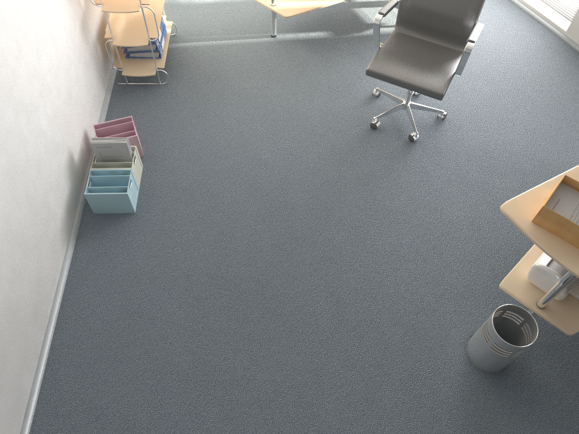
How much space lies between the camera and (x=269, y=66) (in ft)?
12.5

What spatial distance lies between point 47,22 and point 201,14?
1.74m

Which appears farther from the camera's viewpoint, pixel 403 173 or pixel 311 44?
pixel 311 44

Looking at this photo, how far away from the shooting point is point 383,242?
9.69ft

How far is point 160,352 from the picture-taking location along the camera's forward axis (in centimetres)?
255

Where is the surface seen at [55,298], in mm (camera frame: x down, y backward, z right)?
(435, -2672, -1246)

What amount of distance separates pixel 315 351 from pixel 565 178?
1.42 m

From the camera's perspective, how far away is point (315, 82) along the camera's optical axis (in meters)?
3.73

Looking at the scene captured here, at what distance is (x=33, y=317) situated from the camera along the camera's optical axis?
244 cm

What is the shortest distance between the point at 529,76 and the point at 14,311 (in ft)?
12.3

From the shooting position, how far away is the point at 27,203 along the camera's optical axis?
7.88 ft

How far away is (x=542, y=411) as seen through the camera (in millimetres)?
2430

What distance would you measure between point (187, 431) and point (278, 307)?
754mm

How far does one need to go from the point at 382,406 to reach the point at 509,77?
8.88 feet

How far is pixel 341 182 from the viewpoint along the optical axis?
10.5ft

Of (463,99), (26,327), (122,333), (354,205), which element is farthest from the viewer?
(463,99)

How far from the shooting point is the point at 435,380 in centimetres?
250

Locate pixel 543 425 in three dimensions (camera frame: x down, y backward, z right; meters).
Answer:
(1.00, -2.39, 1.21)

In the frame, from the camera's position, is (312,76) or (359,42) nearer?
(312,76)

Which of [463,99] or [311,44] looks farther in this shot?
[311,44]

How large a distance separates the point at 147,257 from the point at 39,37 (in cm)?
127

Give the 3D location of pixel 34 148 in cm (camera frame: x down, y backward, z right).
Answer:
(-34, -248, -126)

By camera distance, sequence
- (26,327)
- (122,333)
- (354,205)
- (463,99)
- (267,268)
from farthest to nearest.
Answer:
1. (463,99)
2. (354,205)
3. (267,268)
4. (122,333)
5. (26,327)
